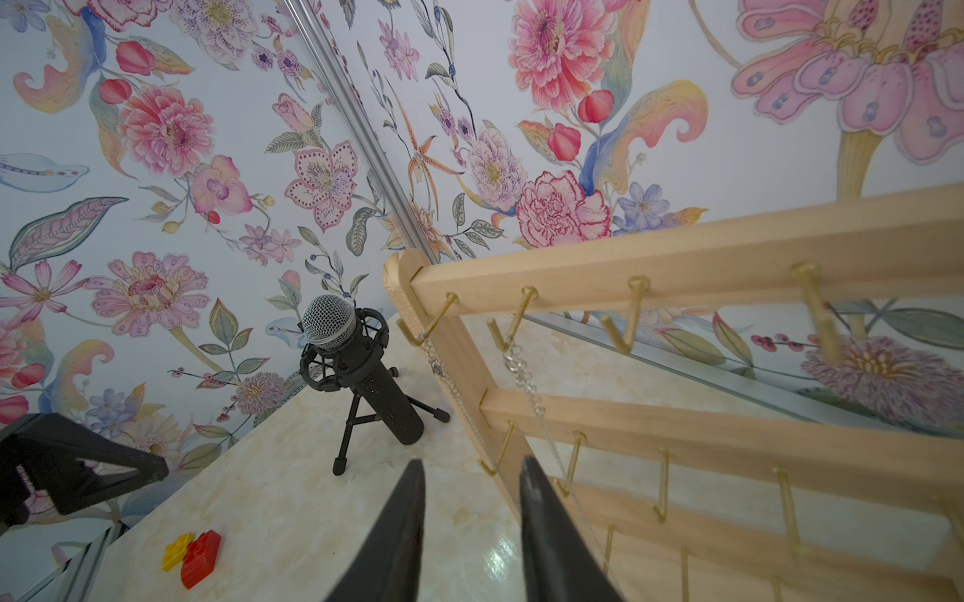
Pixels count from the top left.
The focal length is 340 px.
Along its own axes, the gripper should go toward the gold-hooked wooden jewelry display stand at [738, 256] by 0.074 m to the right and 0.054 m up.
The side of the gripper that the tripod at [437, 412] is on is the left.
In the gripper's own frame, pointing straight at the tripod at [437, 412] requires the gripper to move down.
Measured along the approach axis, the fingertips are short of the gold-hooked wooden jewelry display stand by 0.026 m.
